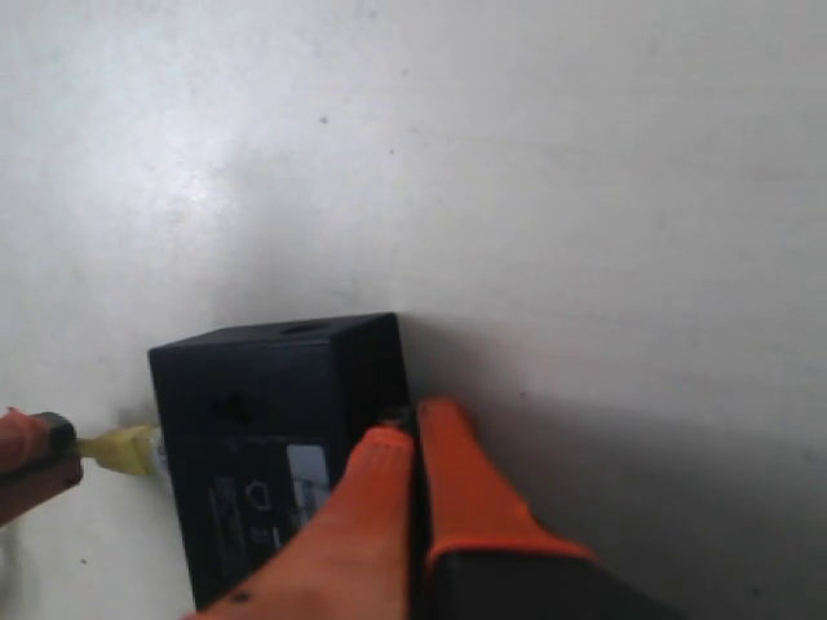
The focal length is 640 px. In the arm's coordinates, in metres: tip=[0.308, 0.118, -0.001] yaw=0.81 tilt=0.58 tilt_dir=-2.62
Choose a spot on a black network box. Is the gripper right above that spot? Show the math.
Black network box: pixel (265, 406)
Going straight down, the gripper lands at: (445, 442)
Error right in the image ≈ -0.020 m
Error up in the image ≈ 0.013 m
Image right, in the arm's axes = (cos(yaw), sin(yaw)) = (cos(0.81), sin(0.81)) = (0.689, 0.724)
Image up, in the arm's axes = (-sin(yaw), cos(yaw)) = (-0.724, 0.689)
Move = error right × image right + error up × image up = -0.020 × (0.689, 0.724) + 0.013 × (-0.724, 0.689) = (-0.023, -0.006) m
New position = tip + move = (0.308, 0.118) + (-0.023, -0.006) = (0.285, 0.112) m
Length of the move = √((-0.023)² + (-0.006)²) = 0.024 m
Lined up (within 0.02 m)? 0.024 ≥ 0.02, so no
